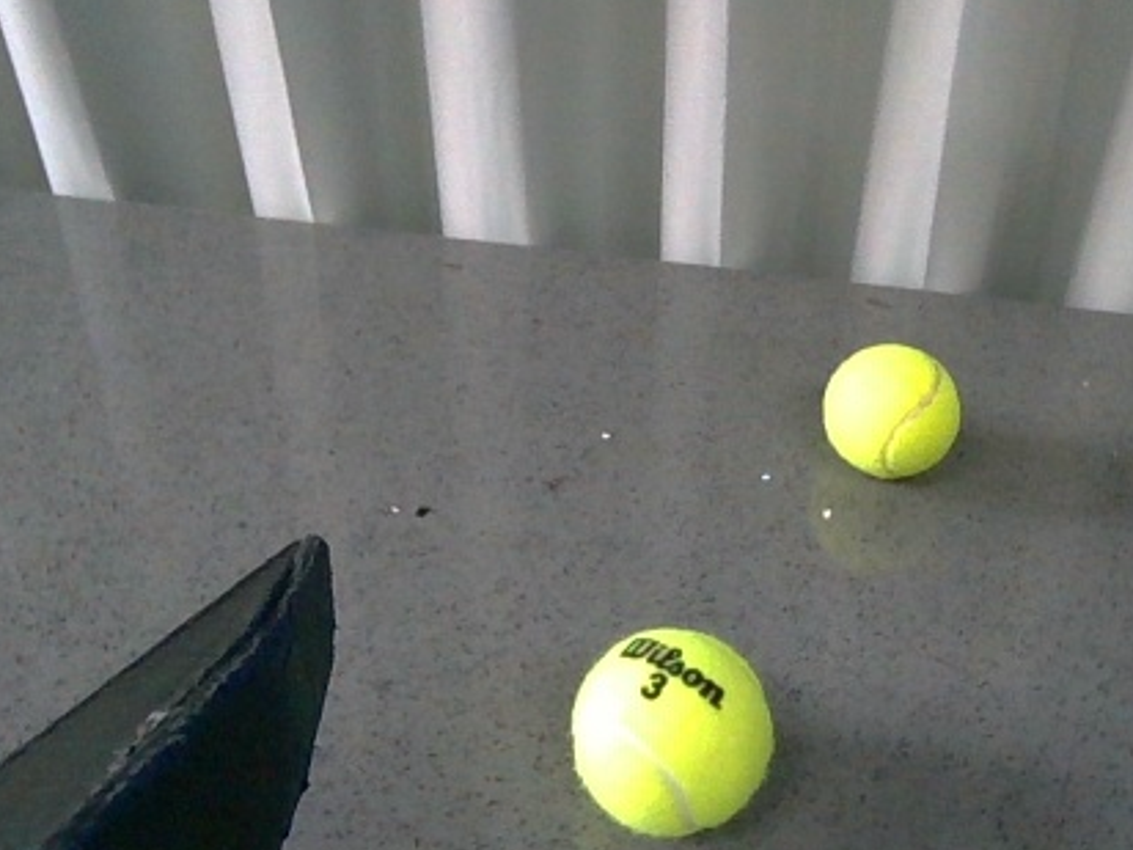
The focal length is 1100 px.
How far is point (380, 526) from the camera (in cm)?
50.9
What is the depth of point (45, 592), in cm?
46.5
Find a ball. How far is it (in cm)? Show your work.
Position in the image: (669, 716)
Edge pixels: (672, 628), (672, 837)
Size in pixels = 837 − 628 = 209 px
Real size ≈ 6.7 cm
Distance = focal length × real size ÷ size in pixels = 1100 × 6.7 ÷ 209 = 35.3 cm
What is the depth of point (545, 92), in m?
0.713
